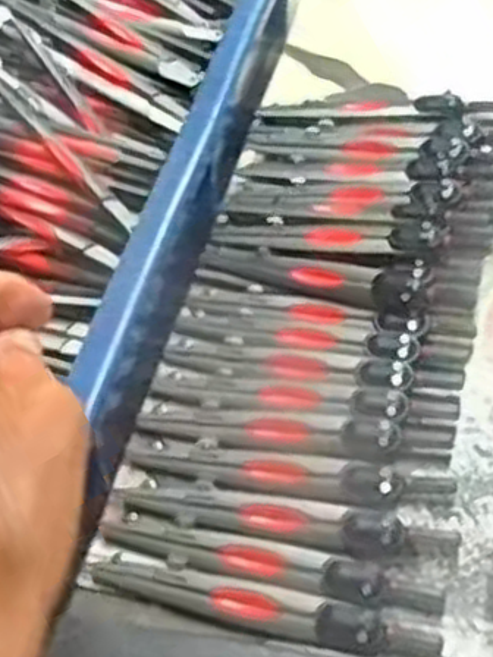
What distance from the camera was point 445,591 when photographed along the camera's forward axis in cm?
37.4

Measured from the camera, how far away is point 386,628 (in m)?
0.360

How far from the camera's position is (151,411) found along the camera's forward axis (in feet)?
1.404

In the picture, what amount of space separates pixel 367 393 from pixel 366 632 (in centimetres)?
9.8

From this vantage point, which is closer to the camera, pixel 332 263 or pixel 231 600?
pixel 231 600

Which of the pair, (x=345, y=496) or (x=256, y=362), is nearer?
(x=345, y=496)

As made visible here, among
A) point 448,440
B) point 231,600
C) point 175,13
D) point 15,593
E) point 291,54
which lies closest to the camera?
point 15,593

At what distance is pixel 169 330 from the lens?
456mm

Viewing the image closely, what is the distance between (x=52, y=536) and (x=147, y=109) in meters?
0.242

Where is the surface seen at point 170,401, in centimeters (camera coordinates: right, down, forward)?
(-3.2, 3.0, 43.0)

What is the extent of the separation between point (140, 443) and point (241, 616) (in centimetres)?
8.9

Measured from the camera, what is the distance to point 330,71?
0.556 meters

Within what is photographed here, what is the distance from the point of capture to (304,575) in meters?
0.372

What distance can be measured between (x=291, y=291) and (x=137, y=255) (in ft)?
0.270

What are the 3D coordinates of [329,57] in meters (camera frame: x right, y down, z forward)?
(0.047, -0.154, 0.566)

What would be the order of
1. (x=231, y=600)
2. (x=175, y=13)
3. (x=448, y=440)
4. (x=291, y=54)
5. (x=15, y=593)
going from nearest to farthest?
1. (x=15, y=593)
2. (x=231, y=600)
3. (x=448, y=440)
4. (x=175, y=13)
5. (x=291, y=54)

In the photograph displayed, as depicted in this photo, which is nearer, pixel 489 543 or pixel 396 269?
pixel 489 543

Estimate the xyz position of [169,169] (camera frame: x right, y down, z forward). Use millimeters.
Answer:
(-32, -66, 419)

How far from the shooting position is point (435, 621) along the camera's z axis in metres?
0.365

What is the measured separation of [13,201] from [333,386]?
149mm

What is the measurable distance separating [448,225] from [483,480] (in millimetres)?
117

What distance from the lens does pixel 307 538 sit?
38.1 cm

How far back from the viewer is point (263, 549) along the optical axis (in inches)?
14.99
